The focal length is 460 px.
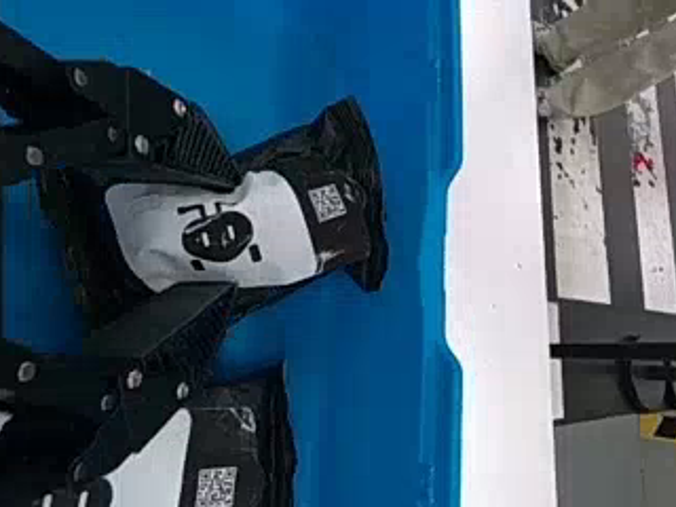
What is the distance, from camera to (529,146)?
356 millimetres

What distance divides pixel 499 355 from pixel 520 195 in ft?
0.41

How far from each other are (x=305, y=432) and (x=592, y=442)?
181.2 cm

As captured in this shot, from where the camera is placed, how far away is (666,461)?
1.76 meters

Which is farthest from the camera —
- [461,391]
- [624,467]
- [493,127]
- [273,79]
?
[624,467]

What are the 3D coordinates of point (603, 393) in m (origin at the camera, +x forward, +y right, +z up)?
(1.708, 1.046, -0.557)

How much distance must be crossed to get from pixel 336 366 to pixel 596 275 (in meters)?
1.90

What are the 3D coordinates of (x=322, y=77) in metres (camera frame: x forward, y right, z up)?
(0.249, -0.008, 0.096)

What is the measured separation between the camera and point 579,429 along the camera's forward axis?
1589 mm

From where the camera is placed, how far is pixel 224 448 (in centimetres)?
17.7

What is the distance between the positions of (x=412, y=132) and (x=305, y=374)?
4.97 inches

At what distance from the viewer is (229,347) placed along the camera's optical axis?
0.20 metres

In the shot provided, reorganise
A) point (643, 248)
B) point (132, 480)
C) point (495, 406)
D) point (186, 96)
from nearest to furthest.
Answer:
point (132, 480)
point (186, 96)
point (495, 406)
point (643, 248)

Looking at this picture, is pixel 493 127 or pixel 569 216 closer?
pixel 493 127

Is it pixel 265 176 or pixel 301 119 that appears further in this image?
pixel 301 119

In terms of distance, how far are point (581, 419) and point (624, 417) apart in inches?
12.10

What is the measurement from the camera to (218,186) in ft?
0.53

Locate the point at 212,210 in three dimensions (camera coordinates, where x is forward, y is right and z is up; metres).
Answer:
(0.165, -0.043, 0.015)

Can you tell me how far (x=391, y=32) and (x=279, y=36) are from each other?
0.06m

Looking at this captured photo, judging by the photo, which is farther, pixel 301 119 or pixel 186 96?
pixel 301 119

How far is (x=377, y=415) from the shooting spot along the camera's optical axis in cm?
20.1

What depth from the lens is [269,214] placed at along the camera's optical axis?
6.49 inches

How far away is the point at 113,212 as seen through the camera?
0.540 ft
